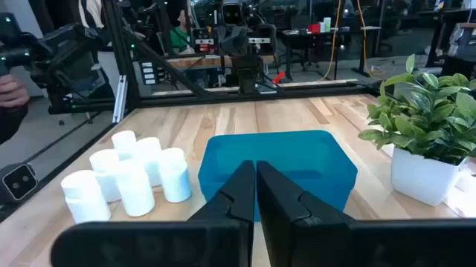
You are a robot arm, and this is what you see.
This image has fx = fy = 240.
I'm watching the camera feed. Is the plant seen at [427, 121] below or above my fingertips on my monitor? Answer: Above
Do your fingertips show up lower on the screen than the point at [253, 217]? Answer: No
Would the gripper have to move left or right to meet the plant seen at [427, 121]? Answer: Right
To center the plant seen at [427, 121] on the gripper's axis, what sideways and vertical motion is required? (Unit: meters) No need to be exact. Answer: 0.21m right and 0.03m down
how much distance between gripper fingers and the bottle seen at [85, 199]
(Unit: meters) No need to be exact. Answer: 0.28m
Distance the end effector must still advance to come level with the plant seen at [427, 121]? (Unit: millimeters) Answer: 176mm
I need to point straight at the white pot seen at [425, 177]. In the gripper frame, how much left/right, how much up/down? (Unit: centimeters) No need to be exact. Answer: 22cm right and 10cm down
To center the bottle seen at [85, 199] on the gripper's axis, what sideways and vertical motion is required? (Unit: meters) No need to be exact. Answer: 0.20m left and 0.13m down
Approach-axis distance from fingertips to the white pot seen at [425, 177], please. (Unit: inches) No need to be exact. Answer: 6in
